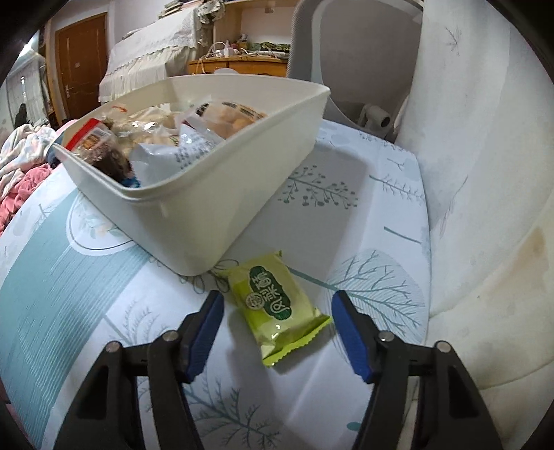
Query: Give me the depth of the spot at (139,109). Give it in inches.
Result: Depth: 10 inches.
Query: Between the spot at (221,85) and the spot at (275,180), which is further from where the shot was taken?
Result: The spot at (221,85) sits farther back.
Query: How much distance lies between the spot at (265,81) and the spot at (131,146), point to point in inches?
Result: Around 8 inches.
Query: How far back from the lens is the spot at (265,81) in inches?
Result: It's roughly 9 inches from the lens.
Query: The spot at (131,146) farther than the spot at (257,326) by in inches?
Result: Just about 3 inches.
Query: Quick one: depth of the spot at (103,182) in inches?
Result: It's about 3 inches away.
Query: Please compute the straight-line distance between the spot at (103,182) and the spot at (139,109). Give it in inches.
Result: I get 12 inches.
